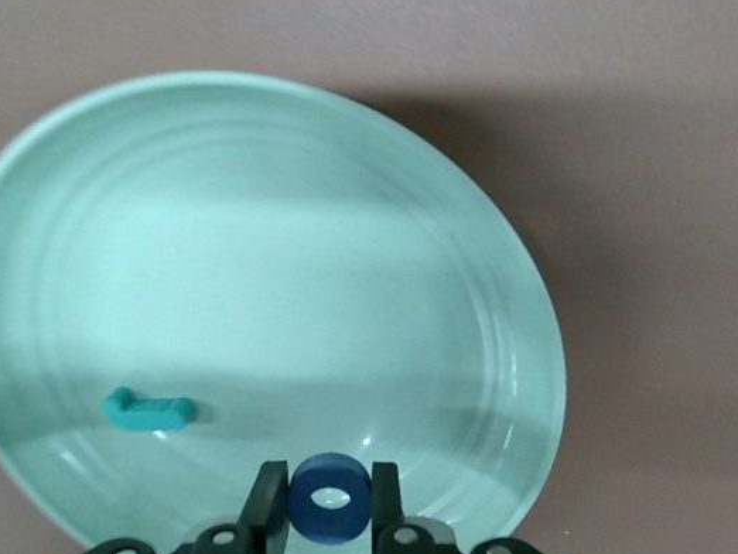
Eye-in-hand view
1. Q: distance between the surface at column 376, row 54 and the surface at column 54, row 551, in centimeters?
roughly 25.9 centimeters
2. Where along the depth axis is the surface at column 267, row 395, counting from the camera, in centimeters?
roughly 19.9 centimeters
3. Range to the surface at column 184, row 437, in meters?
roughly 0.210 meters
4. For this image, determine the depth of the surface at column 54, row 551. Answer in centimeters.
roughly 24.8 centimeters
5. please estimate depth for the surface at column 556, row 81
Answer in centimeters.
roughly 15.5 centimeters
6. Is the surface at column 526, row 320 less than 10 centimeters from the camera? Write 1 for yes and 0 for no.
0
